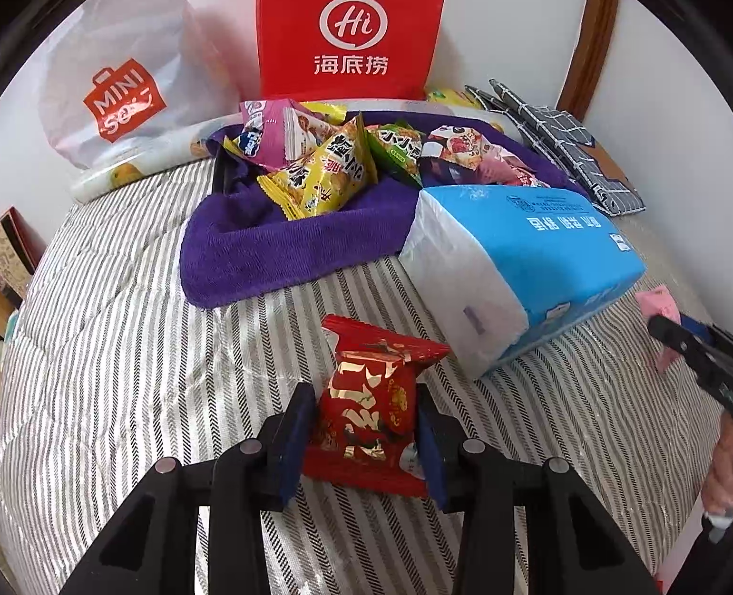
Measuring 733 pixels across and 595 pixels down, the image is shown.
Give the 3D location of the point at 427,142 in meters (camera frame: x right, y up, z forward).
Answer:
(0.051, 0.130, 0.216)

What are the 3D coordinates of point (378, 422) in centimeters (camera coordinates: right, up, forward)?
(0.4, -4.3, 9.4)

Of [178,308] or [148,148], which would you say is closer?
[178,308]

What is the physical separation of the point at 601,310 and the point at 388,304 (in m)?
0.156

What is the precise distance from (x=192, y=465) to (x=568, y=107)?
0.864m

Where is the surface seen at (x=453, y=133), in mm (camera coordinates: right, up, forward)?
(71, 134, 203)

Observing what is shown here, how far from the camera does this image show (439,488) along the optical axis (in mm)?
64

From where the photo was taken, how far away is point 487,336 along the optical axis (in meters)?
0.114

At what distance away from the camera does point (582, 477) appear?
100 millimetres

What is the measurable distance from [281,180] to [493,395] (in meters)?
0.189

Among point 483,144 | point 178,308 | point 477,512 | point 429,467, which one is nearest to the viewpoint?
point 477,512

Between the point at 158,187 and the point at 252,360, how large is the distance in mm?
243

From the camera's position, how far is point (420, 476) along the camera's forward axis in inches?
3.73

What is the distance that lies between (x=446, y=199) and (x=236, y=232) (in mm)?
103

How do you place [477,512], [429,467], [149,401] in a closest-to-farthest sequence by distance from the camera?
[477,512]
[429,467]
[149,401]

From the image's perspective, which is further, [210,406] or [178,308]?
[178,308]

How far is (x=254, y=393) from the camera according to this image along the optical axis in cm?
12.2

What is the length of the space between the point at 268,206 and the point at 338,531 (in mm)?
199

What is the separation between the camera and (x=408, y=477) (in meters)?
0.095

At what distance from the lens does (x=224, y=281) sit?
14.0 cm

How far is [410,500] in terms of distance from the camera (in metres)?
0.096

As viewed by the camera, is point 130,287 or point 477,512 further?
point 130,287

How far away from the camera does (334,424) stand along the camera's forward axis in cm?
9.7
